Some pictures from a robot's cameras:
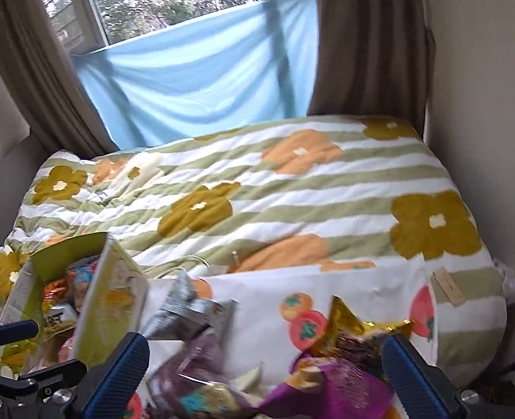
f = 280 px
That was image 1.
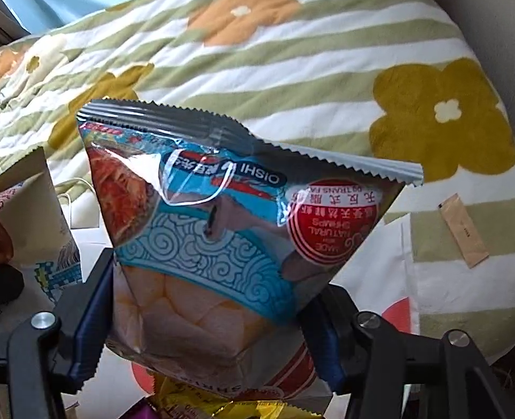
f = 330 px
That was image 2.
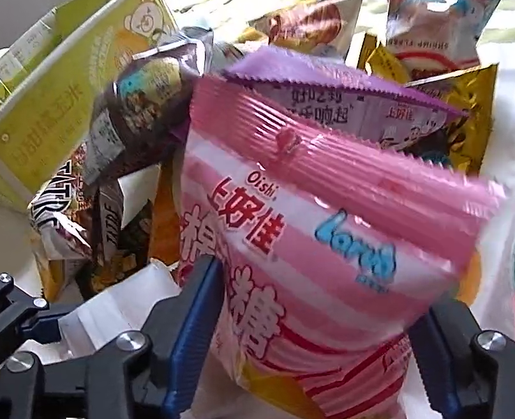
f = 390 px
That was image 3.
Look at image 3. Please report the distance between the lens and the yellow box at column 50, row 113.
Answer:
The estimated depth of the yellow box at column 50, row 113 from the camera is 34.4cm.
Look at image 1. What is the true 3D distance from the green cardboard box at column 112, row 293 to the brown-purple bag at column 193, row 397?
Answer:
From the green cardboard box at column 112, row 293 to the brown-purple bag at column 193, row 397 it is 20.9cm.
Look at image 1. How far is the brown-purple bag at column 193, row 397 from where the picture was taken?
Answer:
The range from the camera to the brown-purple bag at column 193, row 397 is 20.9cm.
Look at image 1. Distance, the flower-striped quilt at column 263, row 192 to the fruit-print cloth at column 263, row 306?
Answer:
The fruit-print cloth at column 263, row 306 lies at a distance from the flower-striped quilt at column 263, row 192 of about 53.6cm.
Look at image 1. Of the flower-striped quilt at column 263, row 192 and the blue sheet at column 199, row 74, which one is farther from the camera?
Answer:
Between the flower-striped quilt at column 263, row 192 and the blue sheet at column 199, row 74, the one that lies farther from the camera is the blue sheet.
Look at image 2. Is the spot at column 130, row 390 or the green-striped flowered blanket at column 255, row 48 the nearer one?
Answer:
Measured from the camera, the closer of the spot at column 130, row 390 and the green-striped flowered blanket at column 255, row 48 is the spot at column 130, row 390.
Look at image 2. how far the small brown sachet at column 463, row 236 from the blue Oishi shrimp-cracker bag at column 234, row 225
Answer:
The distance separating the small brown sachet at column 463, row 236 and the blue Oishi shrimp-cracker bag at column 234, row 225 is roughly 40.5cm.
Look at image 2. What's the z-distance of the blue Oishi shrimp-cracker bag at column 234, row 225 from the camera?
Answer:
The blue Oishi shrimp-cracker bag at column 234, row 225 lies at roughly 8.5cm from the camera.
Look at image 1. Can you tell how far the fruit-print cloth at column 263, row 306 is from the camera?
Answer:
The distance between the lens and the fruit-print cloth at column 263, row 306 is 38.6cm.
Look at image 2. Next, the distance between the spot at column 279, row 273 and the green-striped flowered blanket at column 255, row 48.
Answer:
The distance separating the spot at column 279, row 273 and the green-striped flowered blanket at column 255, row 48 is roughly 65.7cm.
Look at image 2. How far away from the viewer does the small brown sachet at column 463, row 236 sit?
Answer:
In camera coordinates, the small brown sachet at column 463, row 236 has a depth of 37.3cm.
